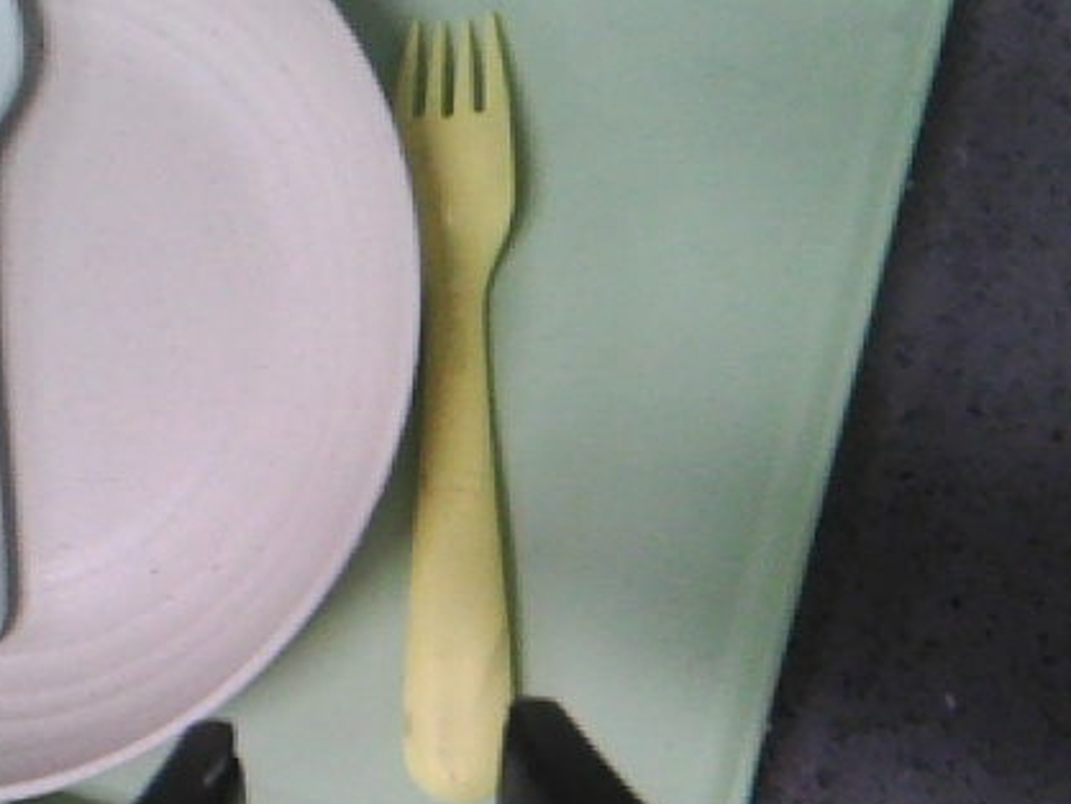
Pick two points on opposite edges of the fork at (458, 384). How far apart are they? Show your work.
True span ≈ 15.5 cm
Edges: (453, 30), (465, 800)
Apparent span = √((465 - 453)² + (800 - 30)²) = 770 px
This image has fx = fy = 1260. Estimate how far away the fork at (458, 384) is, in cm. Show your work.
Distance from the camera = focal length × true span / apparent span = 1260 × 15.5 / 770 = 25.4 cm
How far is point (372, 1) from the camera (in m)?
0.263
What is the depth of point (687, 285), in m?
0.248
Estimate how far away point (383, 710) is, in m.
0.256
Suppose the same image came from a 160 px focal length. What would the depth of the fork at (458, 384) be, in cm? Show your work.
Distance from the camera = focal length × true span / apparent span = 160 × 15.5 / 770 = 3.2 cm
